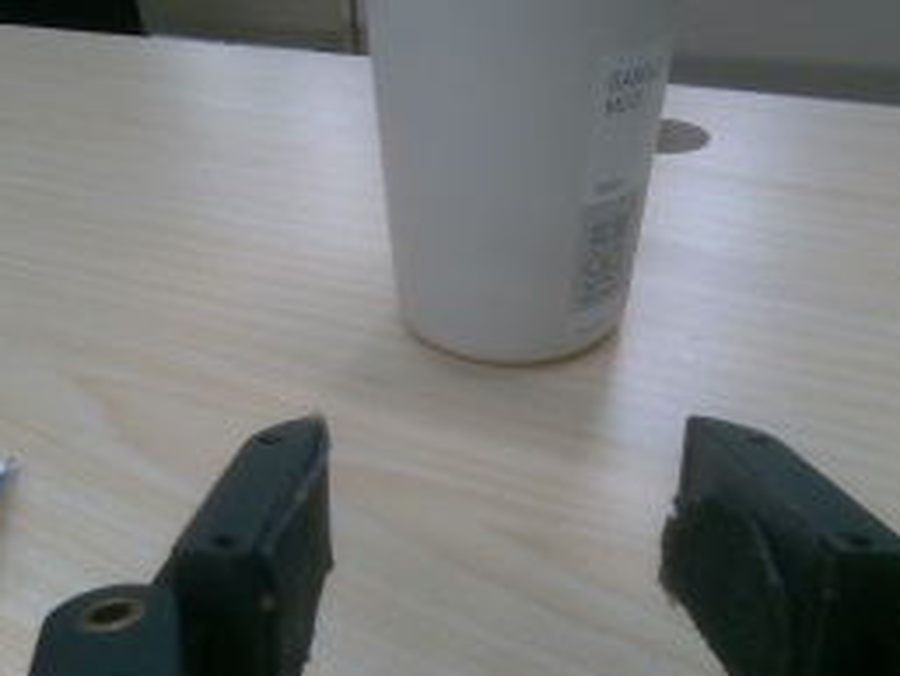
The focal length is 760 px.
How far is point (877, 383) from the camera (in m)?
0.205
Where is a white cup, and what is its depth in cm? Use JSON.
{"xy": [520, 82], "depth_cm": 16.2}
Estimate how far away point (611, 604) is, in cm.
15.3
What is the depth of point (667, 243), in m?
0.269
